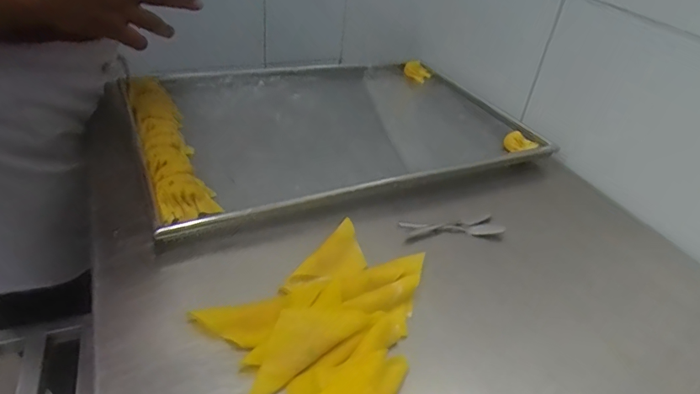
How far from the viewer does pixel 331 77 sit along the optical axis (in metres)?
0.924

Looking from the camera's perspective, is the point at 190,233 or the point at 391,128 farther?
the point at 391,128

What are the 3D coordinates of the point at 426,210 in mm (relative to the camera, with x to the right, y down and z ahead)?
(105, 18, 645)

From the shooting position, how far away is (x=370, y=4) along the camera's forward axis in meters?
1.494

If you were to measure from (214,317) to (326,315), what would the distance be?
4.10 inches

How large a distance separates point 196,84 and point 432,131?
16.74 inches

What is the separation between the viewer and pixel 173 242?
511 millimetres

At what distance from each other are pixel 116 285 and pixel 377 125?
0.491 metres

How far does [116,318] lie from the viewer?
17.36 inches

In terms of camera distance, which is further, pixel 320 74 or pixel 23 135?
pixel 320 74

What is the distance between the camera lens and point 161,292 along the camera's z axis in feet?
1.574

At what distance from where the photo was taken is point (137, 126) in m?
0.674

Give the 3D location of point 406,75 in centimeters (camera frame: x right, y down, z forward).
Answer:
(12.1, -25.8, 99.8)

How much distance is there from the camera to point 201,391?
1.287ft

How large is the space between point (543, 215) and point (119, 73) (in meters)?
0.691

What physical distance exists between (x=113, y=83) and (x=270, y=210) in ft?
1.347

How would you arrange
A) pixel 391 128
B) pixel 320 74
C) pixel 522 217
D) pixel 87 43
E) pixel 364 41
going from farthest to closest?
pixel 364 41 > pixel 320 74 > pixel 391 128 > pixel 522 217 > pixel 87 43

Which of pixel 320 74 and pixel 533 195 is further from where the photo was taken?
pixel 320 74

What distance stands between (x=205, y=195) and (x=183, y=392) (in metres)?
0.241

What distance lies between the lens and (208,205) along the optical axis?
572 millimetres

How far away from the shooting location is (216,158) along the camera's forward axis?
670 millimetres

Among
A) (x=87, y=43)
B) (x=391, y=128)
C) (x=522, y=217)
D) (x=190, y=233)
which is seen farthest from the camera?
(x=391, y=128)

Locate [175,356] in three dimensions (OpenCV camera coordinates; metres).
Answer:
(-0.156, 0.142, 0.419)
